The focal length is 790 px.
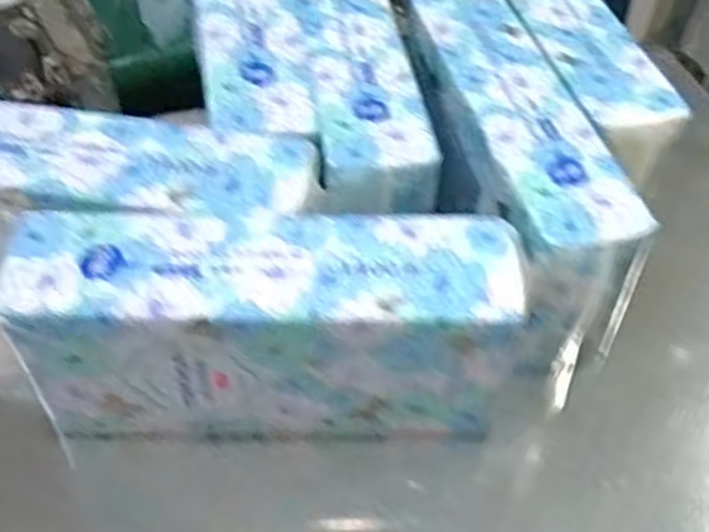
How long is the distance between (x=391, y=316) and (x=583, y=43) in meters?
0.353

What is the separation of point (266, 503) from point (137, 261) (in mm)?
256

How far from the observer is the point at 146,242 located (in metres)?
0.539

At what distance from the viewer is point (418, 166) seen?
0.608 meters

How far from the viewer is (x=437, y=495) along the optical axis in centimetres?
65.8

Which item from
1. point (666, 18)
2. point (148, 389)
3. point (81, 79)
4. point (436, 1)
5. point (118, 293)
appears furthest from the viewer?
point (666, 18)

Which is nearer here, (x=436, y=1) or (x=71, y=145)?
(x=71, y=145)

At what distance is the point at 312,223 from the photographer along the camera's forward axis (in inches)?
21.72

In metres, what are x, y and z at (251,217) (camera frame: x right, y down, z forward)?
(-0.073, -0.034, 0.560)

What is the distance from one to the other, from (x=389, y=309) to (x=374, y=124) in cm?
18.5

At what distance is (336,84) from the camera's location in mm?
658

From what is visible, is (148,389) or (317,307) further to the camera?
(148,389)

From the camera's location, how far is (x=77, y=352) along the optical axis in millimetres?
535

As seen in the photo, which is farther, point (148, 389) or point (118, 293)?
point (148, 389)

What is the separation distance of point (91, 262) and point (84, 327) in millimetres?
45

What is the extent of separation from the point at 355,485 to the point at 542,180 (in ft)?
0.970

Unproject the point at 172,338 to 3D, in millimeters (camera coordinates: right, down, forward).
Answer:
(-118, 47, 517)

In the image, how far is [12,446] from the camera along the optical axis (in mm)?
653

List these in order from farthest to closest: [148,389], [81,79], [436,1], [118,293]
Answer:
[81,79] → [436,1] → [148,389] → [118,293]

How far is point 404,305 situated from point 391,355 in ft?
0.144

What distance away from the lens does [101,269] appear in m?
0.525

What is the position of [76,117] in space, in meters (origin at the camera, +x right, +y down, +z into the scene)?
(-0.218, -0.116, 0.621)

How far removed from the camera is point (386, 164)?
1.954ft
